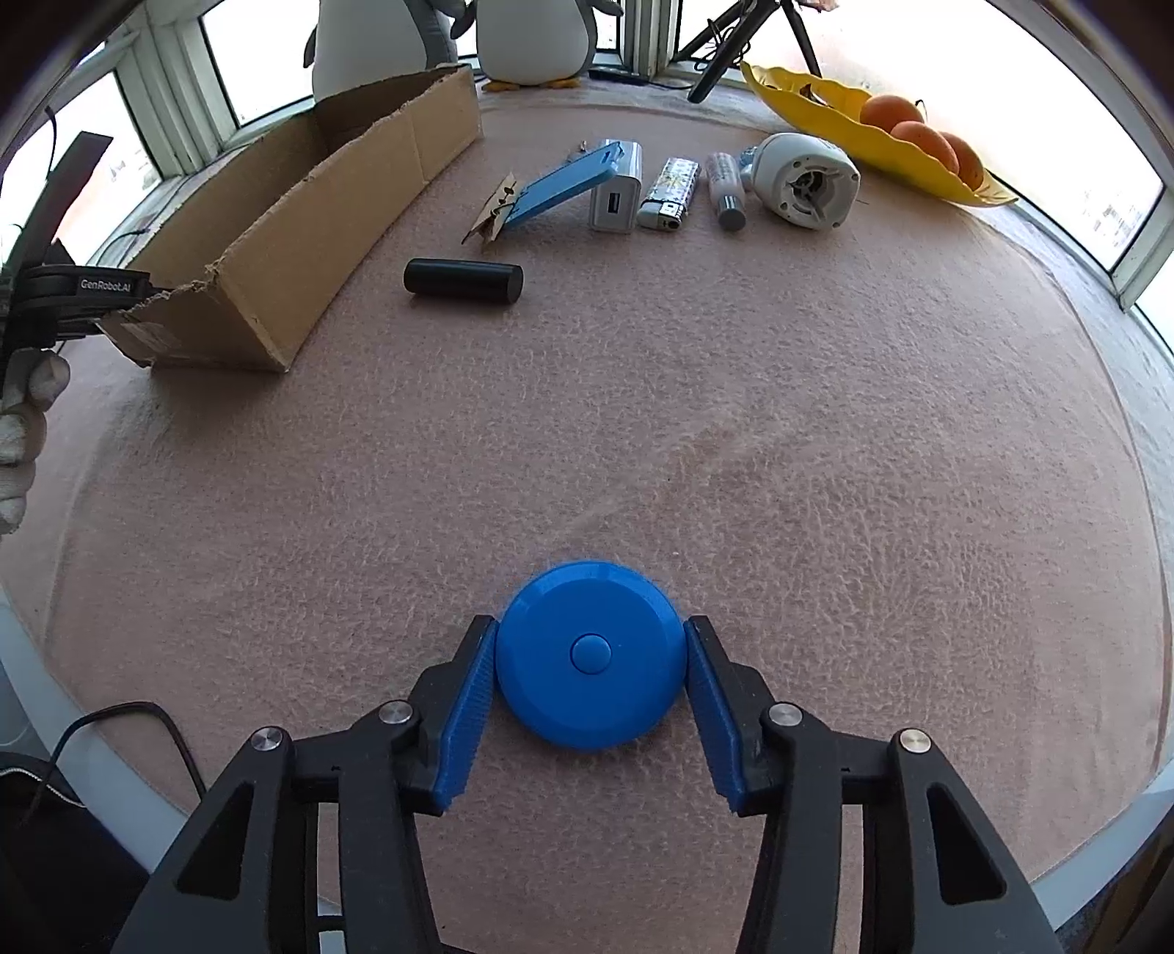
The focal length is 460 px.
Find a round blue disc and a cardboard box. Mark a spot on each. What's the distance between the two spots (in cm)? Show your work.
Round blue disc: at (588, 660), depth: about 10.8 cm
Cardboard box: at (258, 249), depth: about 11.7 cm
Difference in the image plane: about 18.5 cm
Depth difference = 11.7 - 10.8 = 0.9 cm
Total distance = sqrt(difference in the image plane^2 + depth difference^2) = sqrt(18.5^2 + 0.9^2) = 18.5 cm
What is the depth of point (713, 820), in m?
0.105
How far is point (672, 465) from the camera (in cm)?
14.7
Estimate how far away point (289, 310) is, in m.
0.149
